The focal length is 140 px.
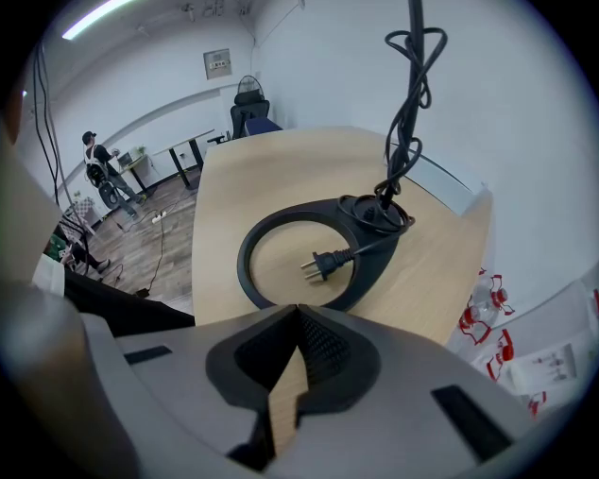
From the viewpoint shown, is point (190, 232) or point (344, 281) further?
point (190, 232)

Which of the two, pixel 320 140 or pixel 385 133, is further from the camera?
pixel 385 133

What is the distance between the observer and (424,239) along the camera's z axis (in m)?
0.168

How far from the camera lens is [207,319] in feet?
0.378

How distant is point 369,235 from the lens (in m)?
0.150

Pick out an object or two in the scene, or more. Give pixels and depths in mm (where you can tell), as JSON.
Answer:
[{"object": "twisted cord", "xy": [413, 93]}, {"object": "plug", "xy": [318, 265], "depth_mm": 135}]

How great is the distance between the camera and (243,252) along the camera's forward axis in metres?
0.154

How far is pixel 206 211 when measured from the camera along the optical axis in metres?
0.227

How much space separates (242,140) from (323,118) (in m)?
0.925

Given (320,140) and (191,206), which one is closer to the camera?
(320,140)

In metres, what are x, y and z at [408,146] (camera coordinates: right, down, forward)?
(0.107, -0.090, 0.104)

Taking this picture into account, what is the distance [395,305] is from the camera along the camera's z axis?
0.118 metres

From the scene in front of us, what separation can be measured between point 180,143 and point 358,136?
2120 millimetres

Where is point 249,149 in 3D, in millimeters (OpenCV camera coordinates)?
(-185, -334, 461)

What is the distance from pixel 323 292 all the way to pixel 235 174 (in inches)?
13.26

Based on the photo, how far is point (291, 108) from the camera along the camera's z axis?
1381 millimetres

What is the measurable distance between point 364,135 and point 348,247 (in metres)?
0.775

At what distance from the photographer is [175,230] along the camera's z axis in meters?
1.369
